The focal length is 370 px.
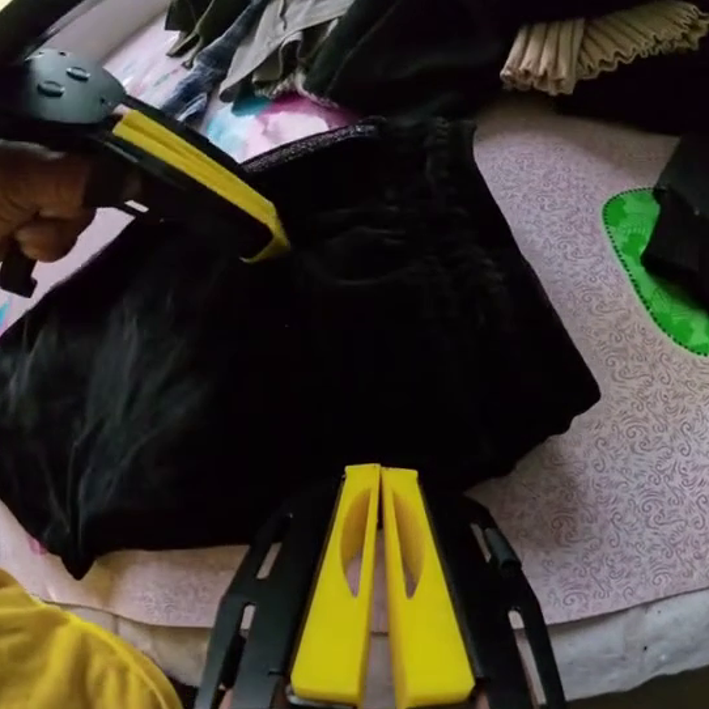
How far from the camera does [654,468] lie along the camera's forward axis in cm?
15.6

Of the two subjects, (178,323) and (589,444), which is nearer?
(589,444)

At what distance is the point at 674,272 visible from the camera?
0.576 feet

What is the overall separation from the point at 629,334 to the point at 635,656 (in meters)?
0.19

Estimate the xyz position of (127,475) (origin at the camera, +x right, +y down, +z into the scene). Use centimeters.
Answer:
(-18.3, 8.4, 25.1)

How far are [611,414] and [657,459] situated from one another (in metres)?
0.04

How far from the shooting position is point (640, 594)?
0.13m

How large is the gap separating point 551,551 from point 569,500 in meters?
0.03

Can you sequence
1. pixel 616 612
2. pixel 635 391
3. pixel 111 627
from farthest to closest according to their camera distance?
pixel 111 627
pixel 635 391
pixel 616 612

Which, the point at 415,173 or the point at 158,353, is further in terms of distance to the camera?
the point at 158,353

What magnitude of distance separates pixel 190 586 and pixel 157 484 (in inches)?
3.23

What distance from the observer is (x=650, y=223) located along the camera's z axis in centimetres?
20.8

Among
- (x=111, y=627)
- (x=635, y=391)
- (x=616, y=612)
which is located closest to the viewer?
(x=616, y=612)

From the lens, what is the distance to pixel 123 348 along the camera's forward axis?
317 mm

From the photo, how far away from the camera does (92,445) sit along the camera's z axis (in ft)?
0.98

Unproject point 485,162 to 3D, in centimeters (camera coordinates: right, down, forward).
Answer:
(9.7, -15.6, 26.8)

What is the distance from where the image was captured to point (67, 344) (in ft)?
1.23

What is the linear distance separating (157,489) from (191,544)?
4.6 cm

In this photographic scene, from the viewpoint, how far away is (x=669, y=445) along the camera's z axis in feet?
0.51

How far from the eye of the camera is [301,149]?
236mm

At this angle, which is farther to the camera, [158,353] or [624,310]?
[158,353]

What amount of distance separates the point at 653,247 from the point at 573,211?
0.06 meters

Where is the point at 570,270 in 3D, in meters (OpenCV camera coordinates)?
(0.135, -0.062, 0.215)
